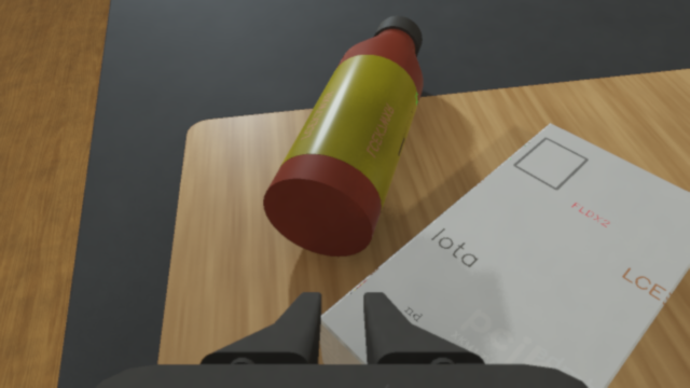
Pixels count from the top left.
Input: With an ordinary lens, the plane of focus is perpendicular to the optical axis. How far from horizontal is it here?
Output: Approximately 43 deg
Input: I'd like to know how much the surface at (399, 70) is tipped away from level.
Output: Approximately 35 deg
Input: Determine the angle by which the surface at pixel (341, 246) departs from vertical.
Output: Approximately 0 deg
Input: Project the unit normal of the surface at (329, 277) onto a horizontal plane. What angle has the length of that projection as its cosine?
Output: Approximately 90 deg
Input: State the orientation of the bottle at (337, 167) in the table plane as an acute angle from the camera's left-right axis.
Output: Approximately 73 deg
